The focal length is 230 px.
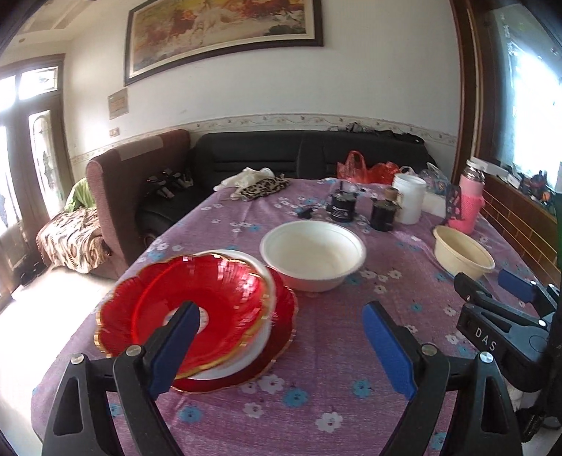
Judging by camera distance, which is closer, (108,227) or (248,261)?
(248,261)

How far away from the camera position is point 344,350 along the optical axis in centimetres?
22.0

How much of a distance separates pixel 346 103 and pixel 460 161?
0.991 meters

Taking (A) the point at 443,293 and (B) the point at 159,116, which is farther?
(B) the point at 159,116

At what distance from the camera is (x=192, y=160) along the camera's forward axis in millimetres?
1588

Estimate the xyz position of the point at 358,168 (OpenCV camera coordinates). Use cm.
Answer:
(41.0, -31.9, 112.3)

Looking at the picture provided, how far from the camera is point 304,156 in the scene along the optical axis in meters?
1.450

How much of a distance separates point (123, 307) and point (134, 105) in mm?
2342

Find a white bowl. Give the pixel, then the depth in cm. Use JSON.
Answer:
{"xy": [313, 259], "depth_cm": 36.7}

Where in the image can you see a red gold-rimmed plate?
(208, 301)

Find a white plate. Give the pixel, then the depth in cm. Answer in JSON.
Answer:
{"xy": [261, 344], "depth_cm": 18.0}

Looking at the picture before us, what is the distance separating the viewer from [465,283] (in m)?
0.137

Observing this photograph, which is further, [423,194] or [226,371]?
[423,194]

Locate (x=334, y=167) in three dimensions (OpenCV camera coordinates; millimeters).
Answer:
(355, -406, 1435)

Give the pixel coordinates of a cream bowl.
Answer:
(463, 251)

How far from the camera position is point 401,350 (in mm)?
65

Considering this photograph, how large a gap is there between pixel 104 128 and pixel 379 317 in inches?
112.48

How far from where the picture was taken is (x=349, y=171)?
1159mm

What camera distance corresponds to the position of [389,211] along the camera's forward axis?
1.416 ft

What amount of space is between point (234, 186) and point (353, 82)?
55.20 inches

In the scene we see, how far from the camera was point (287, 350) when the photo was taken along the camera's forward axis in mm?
223
